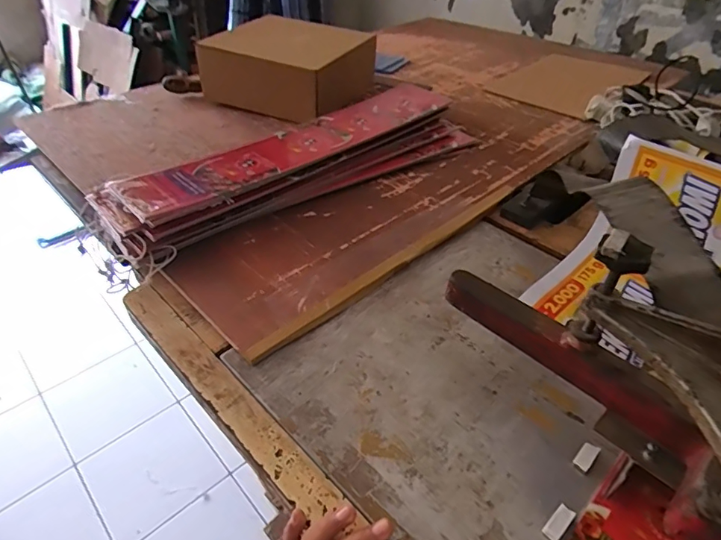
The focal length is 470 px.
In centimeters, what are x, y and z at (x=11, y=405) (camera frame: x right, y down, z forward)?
(-112.2, 43.6, 152.5)

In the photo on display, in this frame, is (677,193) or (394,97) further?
(394,97)

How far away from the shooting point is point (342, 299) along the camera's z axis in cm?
53.5

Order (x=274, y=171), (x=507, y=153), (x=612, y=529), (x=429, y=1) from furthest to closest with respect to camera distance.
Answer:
(x=429, y=1)
(x=507, y=153)
(x=274, y=171)
(x=612, y=529)

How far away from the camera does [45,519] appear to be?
4.028 ft

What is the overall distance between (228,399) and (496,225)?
0.421m

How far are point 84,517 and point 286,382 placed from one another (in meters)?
1.146

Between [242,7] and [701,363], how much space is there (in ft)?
7.570

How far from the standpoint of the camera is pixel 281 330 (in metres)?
0.493

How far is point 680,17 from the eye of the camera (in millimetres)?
1399

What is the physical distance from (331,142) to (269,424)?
44.2 centimetres

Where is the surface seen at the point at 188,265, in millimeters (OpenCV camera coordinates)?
(-210, -6, 578)

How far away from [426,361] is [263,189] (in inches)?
12.29

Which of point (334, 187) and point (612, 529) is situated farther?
point (334, 187)

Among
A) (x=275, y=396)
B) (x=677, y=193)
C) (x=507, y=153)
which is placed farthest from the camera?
(x=507, y=153)

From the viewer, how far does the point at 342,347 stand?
1.606ft

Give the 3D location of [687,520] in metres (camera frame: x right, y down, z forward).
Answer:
(0.207, 0.159, 0.301)

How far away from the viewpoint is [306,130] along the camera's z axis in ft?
2.453

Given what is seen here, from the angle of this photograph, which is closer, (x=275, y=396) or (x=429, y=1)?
(x=275, y=396)

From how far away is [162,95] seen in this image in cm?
100.2

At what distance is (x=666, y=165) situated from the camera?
0.533 m

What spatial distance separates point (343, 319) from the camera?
519 mm

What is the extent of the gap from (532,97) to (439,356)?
2.477 feet
